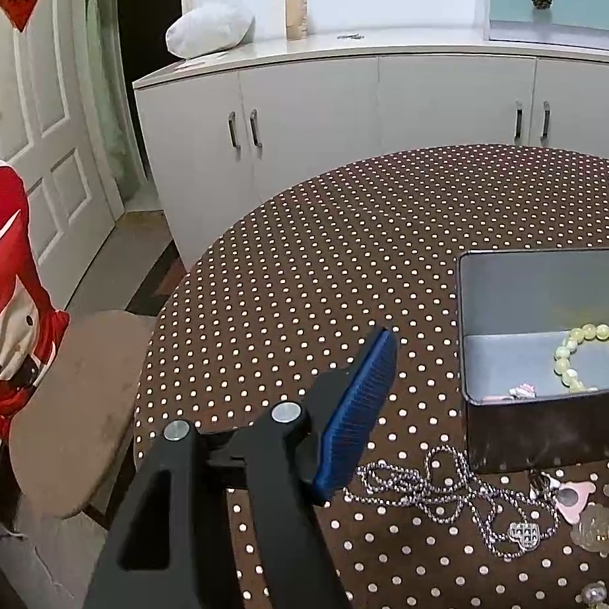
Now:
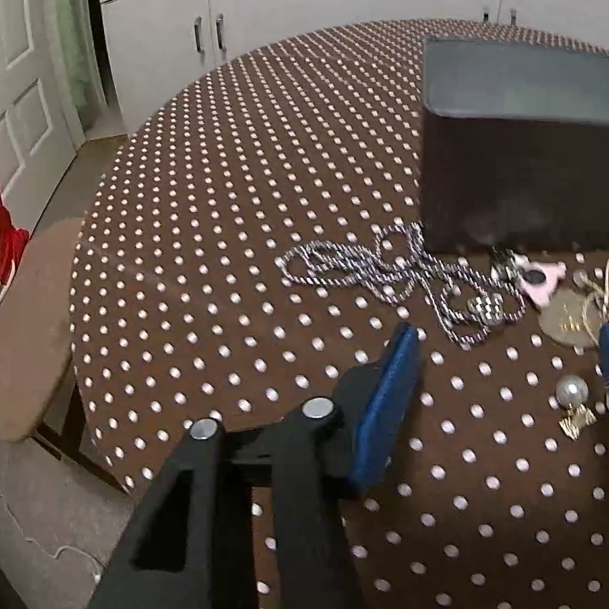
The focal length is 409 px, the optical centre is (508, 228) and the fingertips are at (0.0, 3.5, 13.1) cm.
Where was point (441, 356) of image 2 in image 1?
[486, 568]
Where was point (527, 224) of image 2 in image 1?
[561, 440]
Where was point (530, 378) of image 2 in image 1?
[560, 581]
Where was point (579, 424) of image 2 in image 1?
out of view
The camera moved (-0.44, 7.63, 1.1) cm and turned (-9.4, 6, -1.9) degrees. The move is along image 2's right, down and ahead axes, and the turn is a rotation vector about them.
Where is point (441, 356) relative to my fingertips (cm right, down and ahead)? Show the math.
Match in image 1: (486, 568)
Lens distortion: too large to triangulate
Depth by eye ≈ 13.6 cm
Right of the camera ≈ -2.4 cm
Down from the camera ≈ 4.5 cm
Offset = (right, down, depth) - fingertips = (-2.4, 4.5, 13.6) - (0.0, 3.5, 13.1) = (-2.4, 1.0, 0.5) cm
Between the fingers? maybe
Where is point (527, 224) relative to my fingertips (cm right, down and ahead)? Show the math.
Match in image 1: (561, 440)
Lens distortion: too large to triangulate
Depth by eye ≈ 16.9 cm
Right of the camera = (x - centre x) * depth / focal length = (527 - 508) * 16.9 / 409 = 0.8 cm
Down from the camera = (y - centre y) * depth / focal length = (224 - 228) * 16.9 / 409 = -0.2 cm
Offset = (right, down, depth) - fingertips = (0.8, -0.2, 16.9) - (0.0, 3.5, 13.1) = (0.8, -3.7, 3.8) cm
Between the fingers? no
